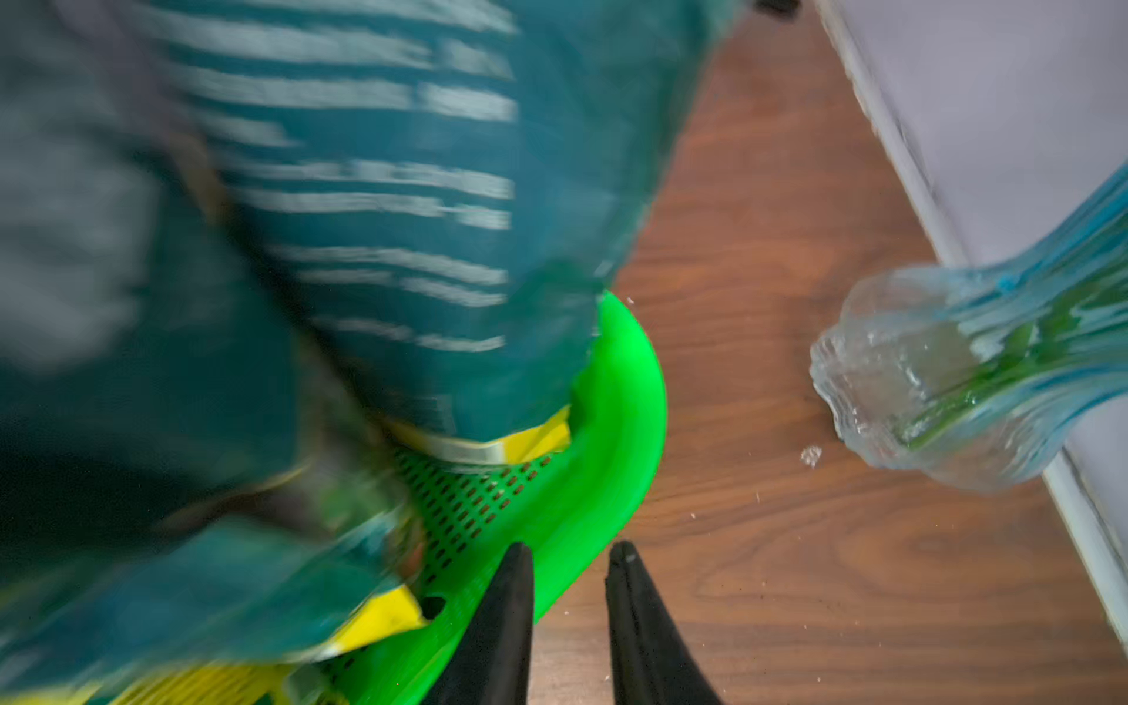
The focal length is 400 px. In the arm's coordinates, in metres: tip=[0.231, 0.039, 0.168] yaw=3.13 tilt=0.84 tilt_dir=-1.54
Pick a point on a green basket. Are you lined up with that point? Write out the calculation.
Green basket: at (589, 505)
Spot straight below the gripper: (578, 546)
Gap right in the image ~ 0.005 m
Gap up in the image ~ 0.014 m
Image right, in the arm's axes = (cos(yaw), sin(yaw)) = (cos(3.13), sin(3.13)) = (-1.000, 0.012)
Image up, in the arm's axes = (-sin(yaw), cos(yaw)) = (-0.012, -1.000)
Move = gap right * image right + gap up * image up = 0.005 * (-1.000, 0.012) + 0.014 * (-0.012, -1.000) = (-0.005, -0.014) m
Goal = tip + move = (0.231, 0.039) + (-0.005, -0.014) = (0.226, 0.025) m
Distance to move = sqrt((-0.005)**2 + (-0.014)**2) = 0.015 m
Lined up (within 0.02 m)? 0.015 < 0.02, so yes
